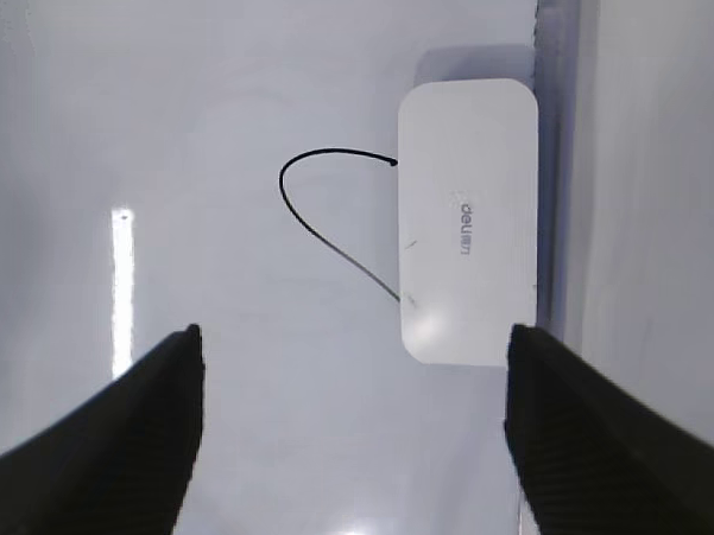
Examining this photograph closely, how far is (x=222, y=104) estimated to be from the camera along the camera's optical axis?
11.94 inches

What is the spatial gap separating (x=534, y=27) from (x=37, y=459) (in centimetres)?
26.8

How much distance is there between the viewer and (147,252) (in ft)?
1.066

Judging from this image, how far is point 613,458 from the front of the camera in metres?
0.078

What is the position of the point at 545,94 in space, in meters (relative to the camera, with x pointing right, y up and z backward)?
(0.089, 0.082, -0.274)

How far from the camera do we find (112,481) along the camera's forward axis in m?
0.078

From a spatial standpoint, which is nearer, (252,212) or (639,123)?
(639,123)

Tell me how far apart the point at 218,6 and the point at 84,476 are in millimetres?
277

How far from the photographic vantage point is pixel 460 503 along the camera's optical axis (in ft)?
1.029

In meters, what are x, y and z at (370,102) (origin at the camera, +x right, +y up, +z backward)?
(0.007, 0.083, -0.289)

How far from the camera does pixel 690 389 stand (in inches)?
11.29

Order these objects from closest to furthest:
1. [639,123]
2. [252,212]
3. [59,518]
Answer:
1. [59,518]
2. [639,123]
3. [252,212]

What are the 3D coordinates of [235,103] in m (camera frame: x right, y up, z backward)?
(-0.063, 0.086, -0.302)

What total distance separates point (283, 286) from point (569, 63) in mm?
179

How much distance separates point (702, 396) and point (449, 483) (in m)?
0.131

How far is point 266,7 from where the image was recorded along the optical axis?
290 millimetres

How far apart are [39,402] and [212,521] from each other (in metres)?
0.125

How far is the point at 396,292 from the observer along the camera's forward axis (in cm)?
30.2

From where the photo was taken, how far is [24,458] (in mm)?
74

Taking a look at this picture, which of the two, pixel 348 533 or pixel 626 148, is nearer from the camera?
pixel 626 148

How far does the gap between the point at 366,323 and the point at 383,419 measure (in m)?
0.053

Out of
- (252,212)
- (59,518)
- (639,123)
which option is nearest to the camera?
(59,518)

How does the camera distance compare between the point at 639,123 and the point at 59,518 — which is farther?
the point at 639,123
